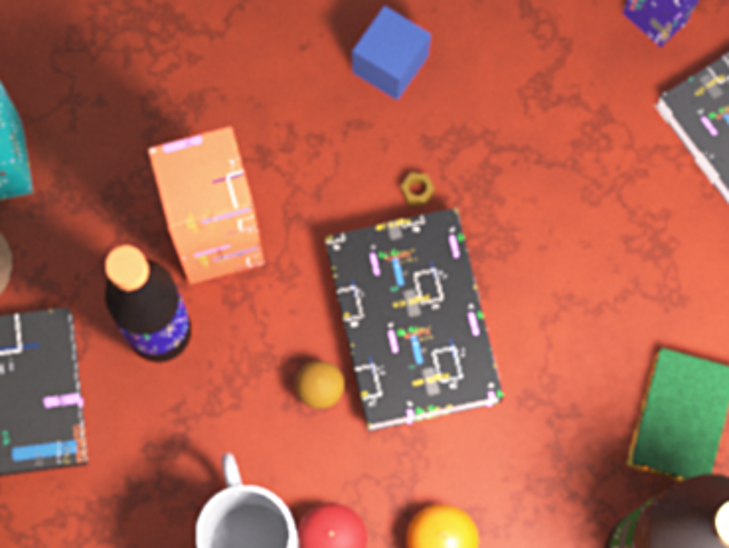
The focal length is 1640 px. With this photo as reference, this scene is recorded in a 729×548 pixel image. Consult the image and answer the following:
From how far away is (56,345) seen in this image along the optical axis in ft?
4.732

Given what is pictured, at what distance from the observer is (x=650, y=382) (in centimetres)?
144.3

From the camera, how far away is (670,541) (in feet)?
3.871

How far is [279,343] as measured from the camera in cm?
146.7

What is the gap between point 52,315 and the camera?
1.449m

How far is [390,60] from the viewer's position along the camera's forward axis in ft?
4.849

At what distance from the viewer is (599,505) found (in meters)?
1.435

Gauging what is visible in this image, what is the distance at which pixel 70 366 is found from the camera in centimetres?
143.8
